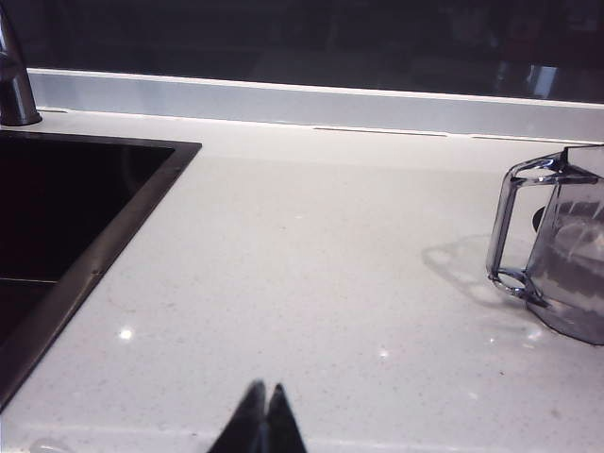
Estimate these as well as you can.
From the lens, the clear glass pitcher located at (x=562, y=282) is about 256 millimetres away.
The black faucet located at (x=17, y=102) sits 601 millimetres from the camera.
